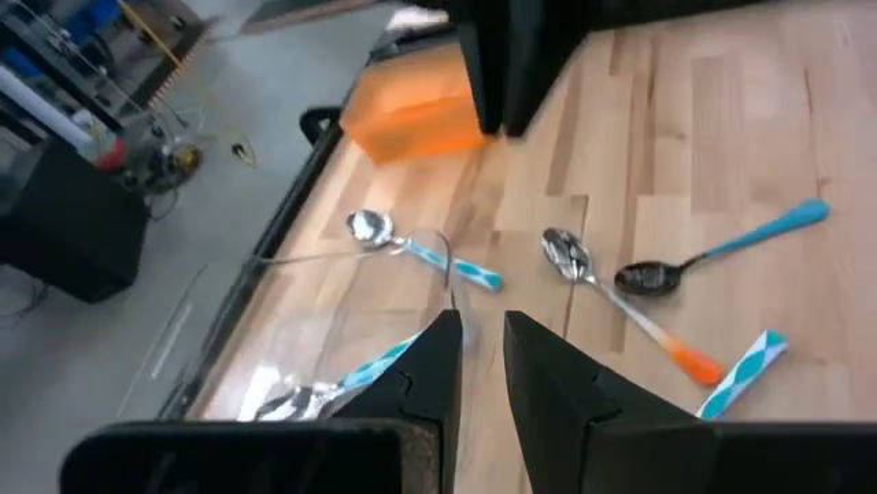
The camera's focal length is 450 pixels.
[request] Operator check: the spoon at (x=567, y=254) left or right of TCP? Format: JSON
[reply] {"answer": "right"}
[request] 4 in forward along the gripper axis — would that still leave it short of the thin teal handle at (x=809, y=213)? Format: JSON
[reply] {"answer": true}
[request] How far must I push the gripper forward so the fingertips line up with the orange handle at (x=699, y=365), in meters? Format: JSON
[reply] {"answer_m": 0.165}
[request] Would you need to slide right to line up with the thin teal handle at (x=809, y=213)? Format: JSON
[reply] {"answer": true}
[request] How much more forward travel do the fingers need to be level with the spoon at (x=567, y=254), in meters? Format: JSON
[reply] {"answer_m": 0.266}
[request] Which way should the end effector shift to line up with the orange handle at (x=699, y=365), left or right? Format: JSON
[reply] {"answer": "right"}
